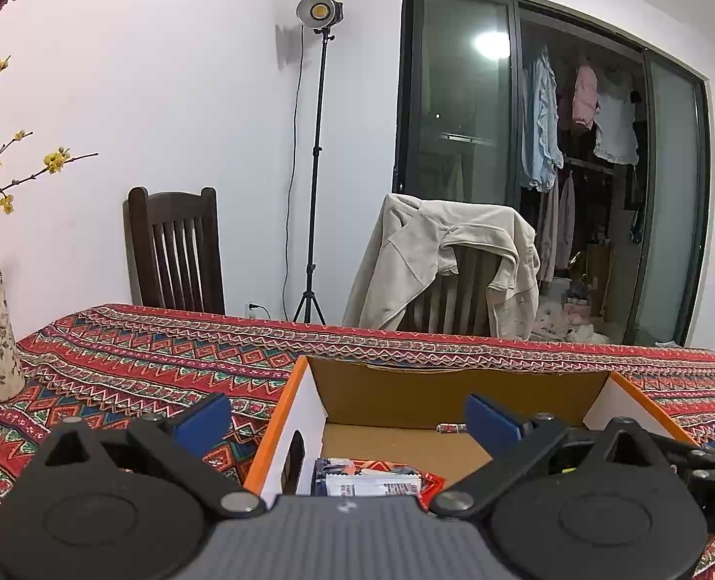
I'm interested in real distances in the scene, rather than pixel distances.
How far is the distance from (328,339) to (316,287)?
4.194 ft

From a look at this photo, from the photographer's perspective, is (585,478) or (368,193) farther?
(368,193)

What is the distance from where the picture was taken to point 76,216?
0.515m

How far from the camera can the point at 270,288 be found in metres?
1.605

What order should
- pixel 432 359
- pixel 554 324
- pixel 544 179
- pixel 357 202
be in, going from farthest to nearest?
pixel 554 324 > pixel 544 179 > pixel 357 202 > pixel 432 359

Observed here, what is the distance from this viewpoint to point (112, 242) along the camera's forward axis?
0.636 meters

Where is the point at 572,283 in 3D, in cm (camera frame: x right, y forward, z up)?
(223.6, 336.6, 8.4)

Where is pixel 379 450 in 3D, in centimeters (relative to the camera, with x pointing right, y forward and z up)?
(2.0, 30.3, -14.2)

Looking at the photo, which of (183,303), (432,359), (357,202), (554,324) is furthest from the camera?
(554,324)

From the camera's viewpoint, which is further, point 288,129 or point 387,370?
point 288,129

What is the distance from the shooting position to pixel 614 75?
2.058 meters

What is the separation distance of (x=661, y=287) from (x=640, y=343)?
0.427 metres

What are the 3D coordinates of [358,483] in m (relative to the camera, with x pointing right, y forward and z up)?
(0.001, 0.213, -0.124)

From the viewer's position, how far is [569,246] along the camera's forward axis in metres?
2.853

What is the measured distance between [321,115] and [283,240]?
633mm

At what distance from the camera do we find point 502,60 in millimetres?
1679

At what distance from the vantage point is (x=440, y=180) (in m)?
1.920

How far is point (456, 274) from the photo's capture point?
1.101 meters

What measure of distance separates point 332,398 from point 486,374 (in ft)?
0.477

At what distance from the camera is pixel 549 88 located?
2.079 metres

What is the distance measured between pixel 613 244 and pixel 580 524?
13.552 ft

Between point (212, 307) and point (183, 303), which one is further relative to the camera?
point (212, 307)

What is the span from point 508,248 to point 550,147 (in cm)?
168.7
